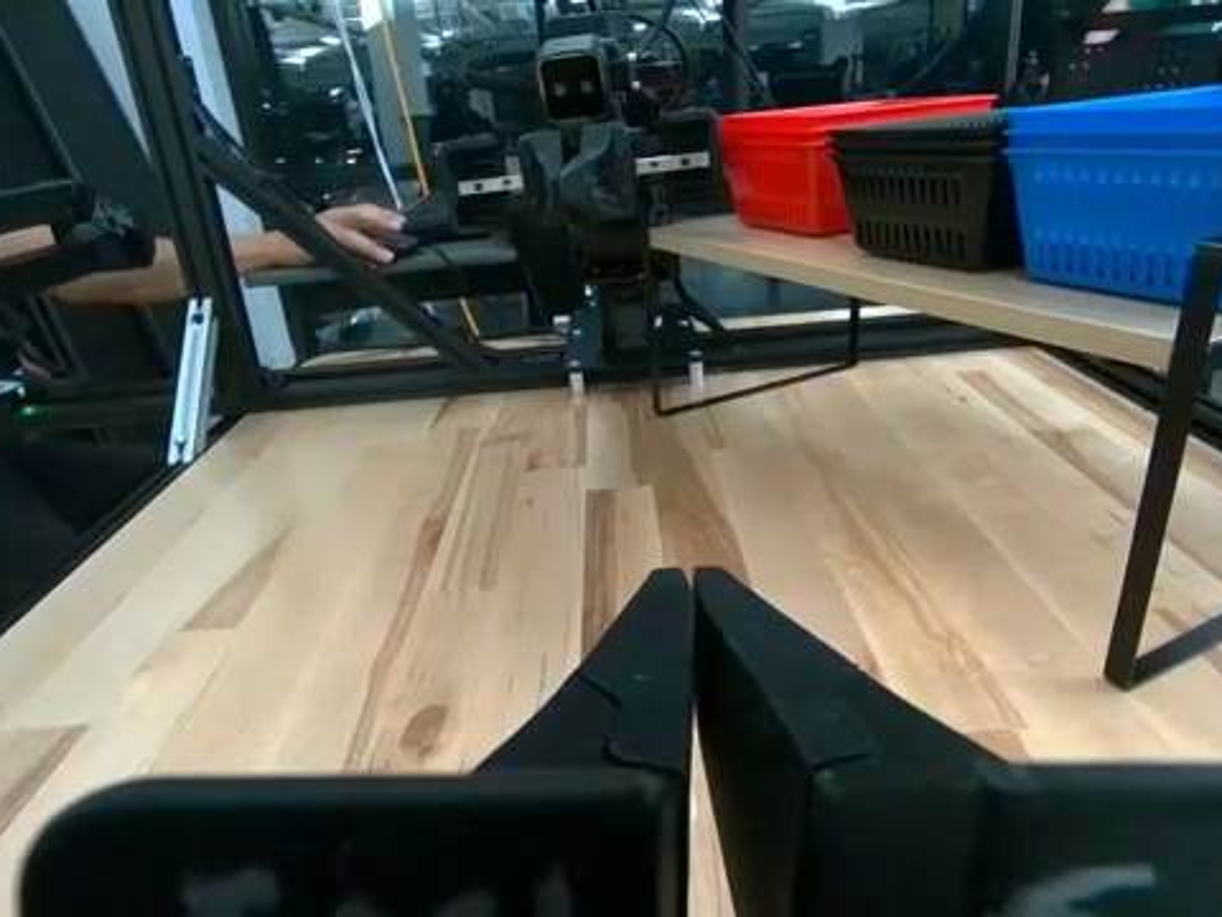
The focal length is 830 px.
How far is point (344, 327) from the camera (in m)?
0.83
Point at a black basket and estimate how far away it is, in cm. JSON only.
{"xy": [925, 179], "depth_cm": 39.2}
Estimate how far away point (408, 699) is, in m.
0.37
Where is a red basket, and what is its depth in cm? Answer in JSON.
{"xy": [772, 141], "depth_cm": 52.3}
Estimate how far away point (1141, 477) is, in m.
0.51
